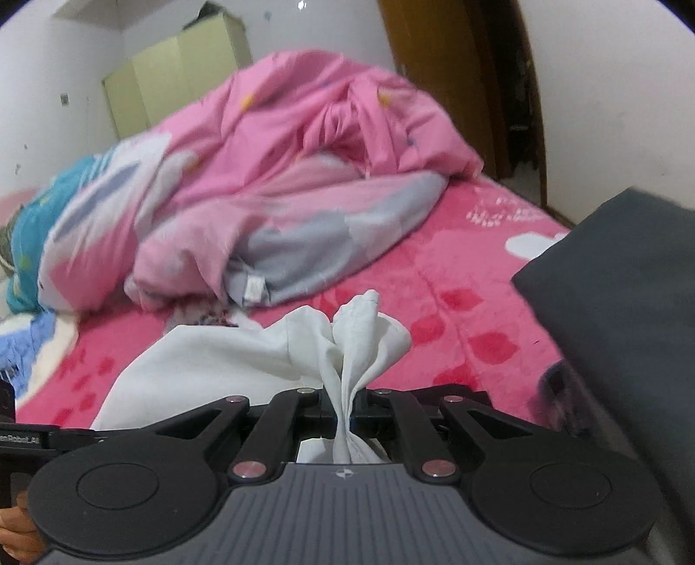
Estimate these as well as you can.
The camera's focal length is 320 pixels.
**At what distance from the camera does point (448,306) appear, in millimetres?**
I'd estimate 356 millimetres.

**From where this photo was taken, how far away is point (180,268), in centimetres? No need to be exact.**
Depth: 41 centimetres.

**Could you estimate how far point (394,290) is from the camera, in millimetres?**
Somewhere near 410 millimetres.

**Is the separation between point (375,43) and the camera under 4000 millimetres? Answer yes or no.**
yes

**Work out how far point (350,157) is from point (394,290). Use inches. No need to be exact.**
Straight line: 17 inches.

